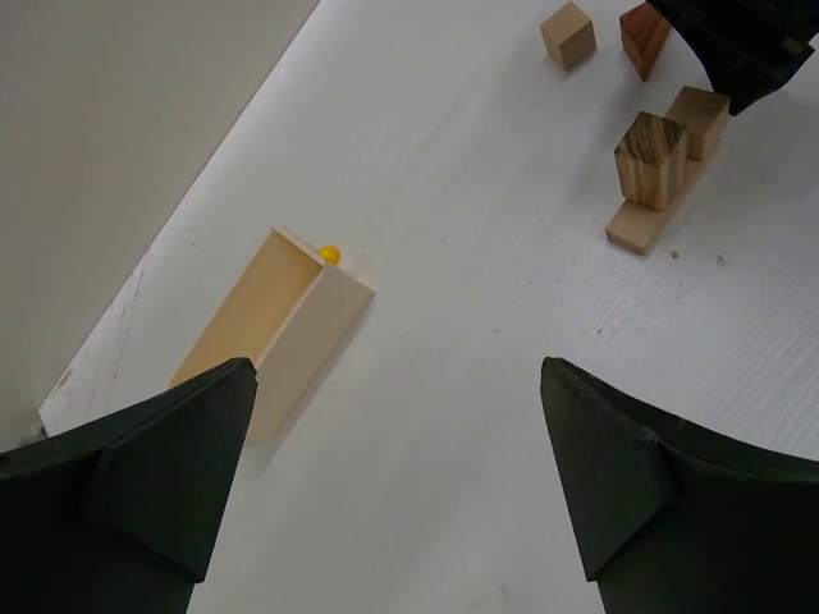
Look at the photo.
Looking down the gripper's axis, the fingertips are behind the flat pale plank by 18 cm.
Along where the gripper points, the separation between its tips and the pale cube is 21 cm.
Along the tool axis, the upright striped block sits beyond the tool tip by 17 cm.
